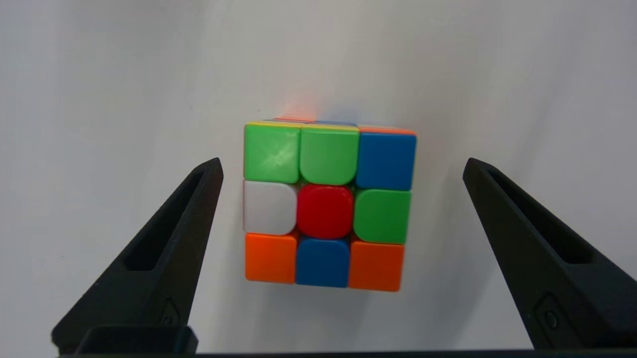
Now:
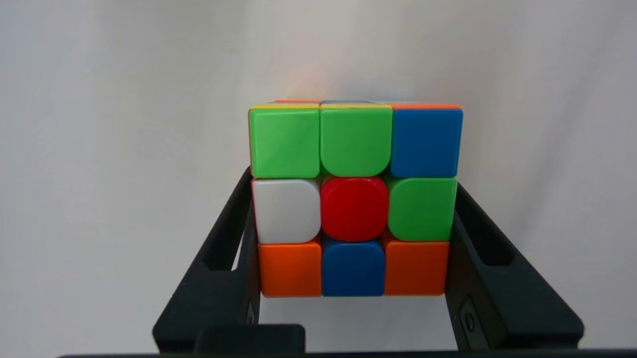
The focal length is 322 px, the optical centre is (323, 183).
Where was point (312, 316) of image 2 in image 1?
[257, 297]
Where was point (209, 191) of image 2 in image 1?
[162, 169]
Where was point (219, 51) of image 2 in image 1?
[180, 35]
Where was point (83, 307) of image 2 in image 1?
[22, 285]
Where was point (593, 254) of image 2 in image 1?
hidden
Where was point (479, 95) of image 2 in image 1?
[415, 93]
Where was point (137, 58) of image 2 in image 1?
[98, 35]
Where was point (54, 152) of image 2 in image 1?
[3, 122]
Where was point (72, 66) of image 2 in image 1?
[30, 37]
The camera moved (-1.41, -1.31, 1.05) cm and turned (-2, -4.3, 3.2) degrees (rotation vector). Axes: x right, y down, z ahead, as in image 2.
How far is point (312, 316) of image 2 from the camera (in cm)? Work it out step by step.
Same point in image 1: (257, 297)
Lens distortion: small
With the camera's turn undone = (257, 297) rotated by (2, 4.3, -3.2) degrees = (288, 286)
Disparity in y = 286 - 316 = -30 px
Pixels from centre = 286 - 183 = 103 px
Depth = (focal length · move down - pixels from centre · move ahead) / disparity = (322 · (-1.31) - 103 · 1.05) / (-30) = (-421.82 - 108.15) / (-30) = -529.97 / (-30) = 17.7 cm
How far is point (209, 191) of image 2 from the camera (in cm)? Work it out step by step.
Same point in image 1: (162, 169)
Lens distortion: small
With the camera's turn undone = (162, 169) rotated by (2, 4.3, -3.2) degrees = (190, 166)
Disparity in y = 166 - 191 = -25 px
Pixels from centre = 166 - 183 = -17 px
Depth = (focal length · move down - pixels from centre · move ahead) / disparity = (322 · (-1.31) - (-17) · 1.05) / (-25) = (-421.82 - (-17.85)) / (-25) = -403.97 / (-25) = 16.2 cm
